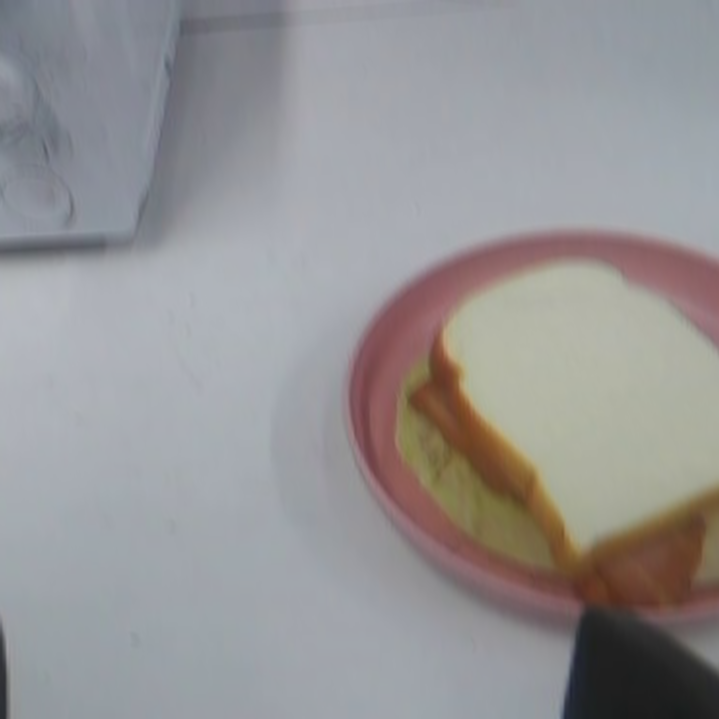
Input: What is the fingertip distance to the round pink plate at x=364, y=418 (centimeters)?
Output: 30.7
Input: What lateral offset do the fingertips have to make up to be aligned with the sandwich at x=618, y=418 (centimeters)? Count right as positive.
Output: 13.3
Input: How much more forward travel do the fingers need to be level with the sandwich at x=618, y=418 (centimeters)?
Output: 24.8
